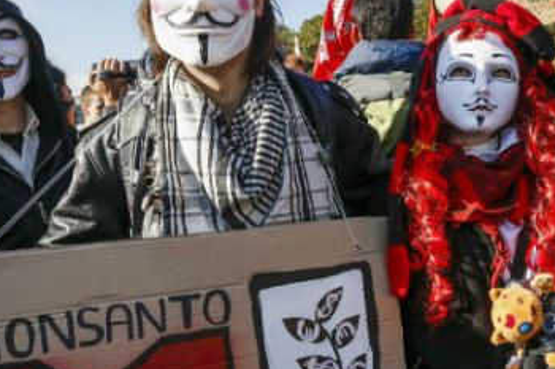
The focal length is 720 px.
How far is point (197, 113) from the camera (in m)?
1.161
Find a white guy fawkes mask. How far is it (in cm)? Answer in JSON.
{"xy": [202, 0], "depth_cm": 111.8}
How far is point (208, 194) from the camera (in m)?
1.133
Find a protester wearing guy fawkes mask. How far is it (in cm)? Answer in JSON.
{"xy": [213, 170], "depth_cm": 112.9}
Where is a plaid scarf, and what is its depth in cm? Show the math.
Location: (235, 159)
Edges: (157, 149), (325, 171)
Size in pixels = sqrt((325 - 157)^2 + (171 - 149)^2) = 169 px
Real size ≈ 27.1 cm
Depth = focal length * real size / size in pixels = 720 * 27.1 / 169 = 115.5 cm
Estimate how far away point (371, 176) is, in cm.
131.7
